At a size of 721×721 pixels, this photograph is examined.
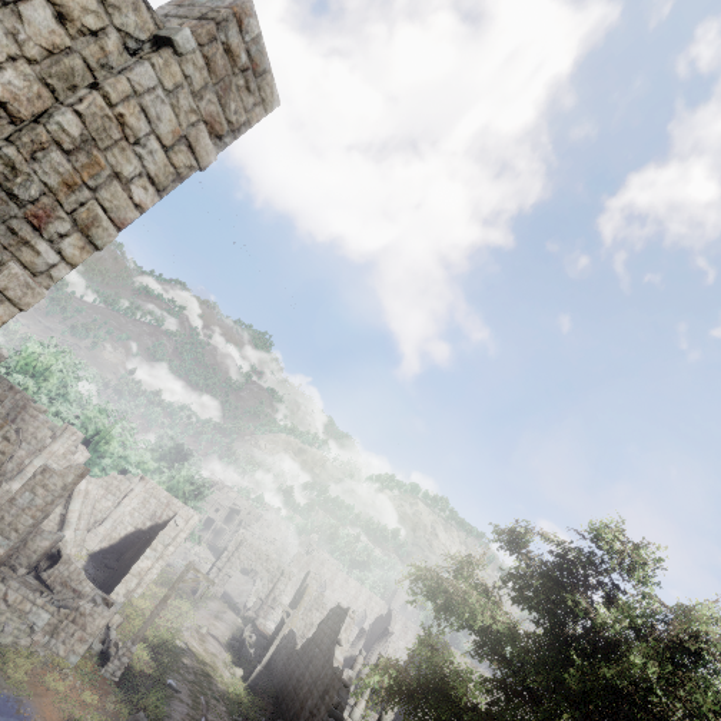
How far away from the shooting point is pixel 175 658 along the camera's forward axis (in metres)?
25.0

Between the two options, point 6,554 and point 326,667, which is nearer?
point 6,554

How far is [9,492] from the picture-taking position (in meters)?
30.1

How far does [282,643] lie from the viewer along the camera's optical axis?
3737cm

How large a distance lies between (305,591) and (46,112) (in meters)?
43.8

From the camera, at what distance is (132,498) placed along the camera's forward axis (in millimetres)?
36712

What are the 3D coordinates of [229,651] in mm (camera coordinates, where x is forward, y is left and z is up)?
(33299, 9128, -20373)

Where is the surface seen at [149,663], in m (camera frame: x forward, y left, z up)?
(22.80, 10.06, -14.43)

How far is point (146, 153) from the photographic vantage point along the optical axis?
5.21m

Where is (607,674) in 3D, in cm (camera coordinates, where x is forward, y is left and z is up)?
(1026, -547, -690)

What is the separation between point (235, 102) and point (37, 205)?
9.00ft

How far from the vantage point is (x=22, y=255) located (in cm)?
463

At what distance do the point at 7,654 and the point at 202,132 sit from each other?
740 inches

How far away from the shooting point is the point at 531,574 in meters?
15.3

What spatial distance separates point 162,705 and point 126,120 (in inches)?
902

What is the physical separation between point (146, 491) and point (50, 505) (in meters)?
19.2

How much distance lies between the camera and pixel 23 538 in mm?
18942

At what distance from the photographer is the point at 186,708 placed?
67.7 ft

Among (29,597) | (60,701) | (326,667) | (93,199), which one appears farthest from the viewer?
(326,667)

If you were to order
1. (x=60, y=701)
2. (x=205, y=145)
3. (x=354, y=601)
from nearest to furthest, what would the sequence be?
1. (x=205, y=145)
2. (x=60, y=701)
3. (x=354, y=601)

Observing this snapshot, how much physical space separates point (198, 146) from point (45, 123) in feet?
5.59

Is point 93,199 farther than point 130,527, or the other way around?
point 130,527

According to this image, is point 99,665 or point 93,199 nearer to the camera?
point 93,199
